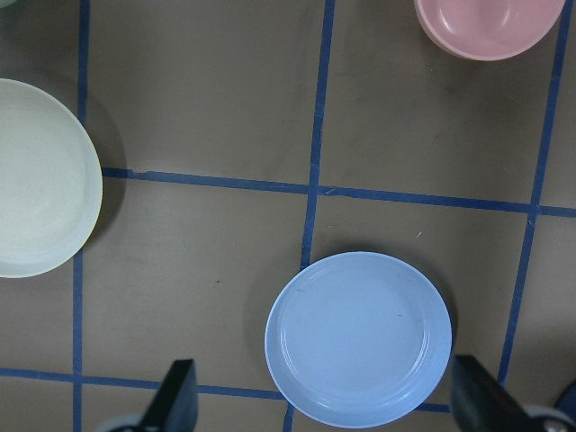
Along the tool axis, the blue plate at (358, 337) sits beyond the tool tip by 30 cm.
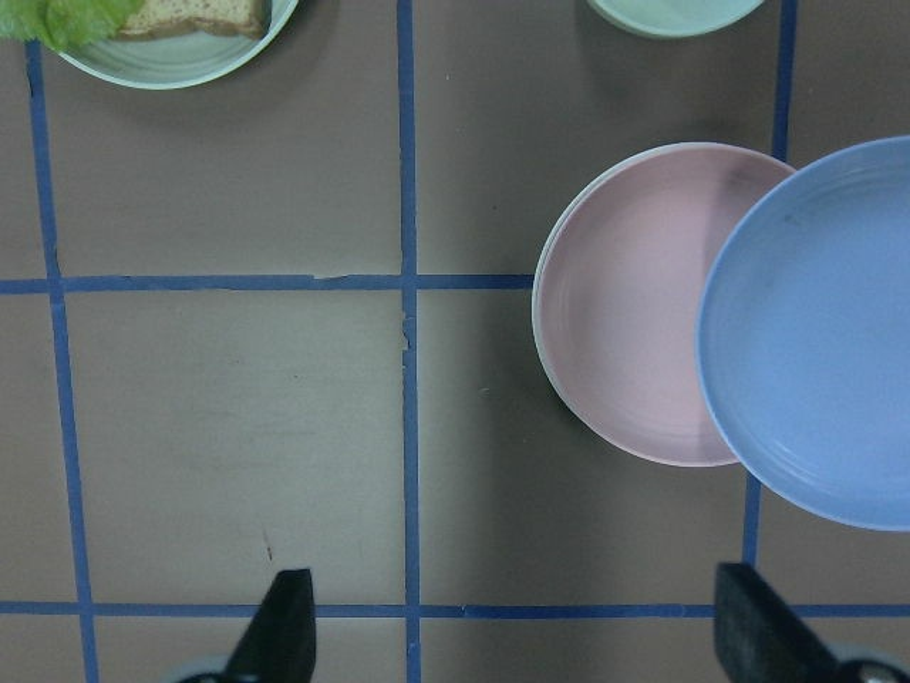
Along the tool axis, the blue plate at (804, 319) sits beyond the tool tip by 22 cm.
